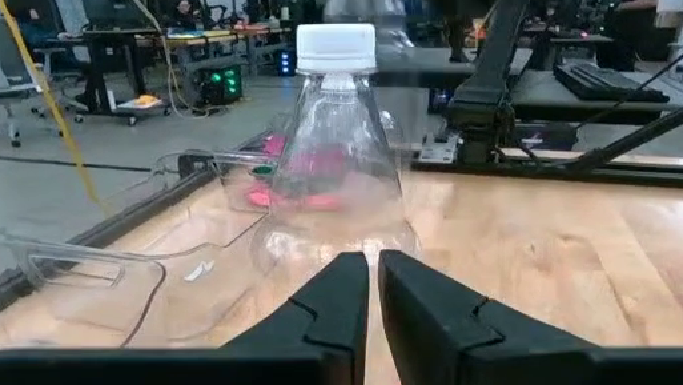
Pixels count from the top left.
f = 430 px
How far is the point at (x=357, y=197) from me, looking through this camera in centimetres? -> 19.6 cm
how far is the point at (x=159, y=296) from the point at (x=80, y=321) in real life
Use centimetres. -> 7.1 cm
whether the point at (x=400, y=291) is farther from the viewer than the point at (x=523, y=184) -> No
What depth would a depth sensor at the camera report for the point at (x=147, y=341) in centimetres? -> 36.1 cm
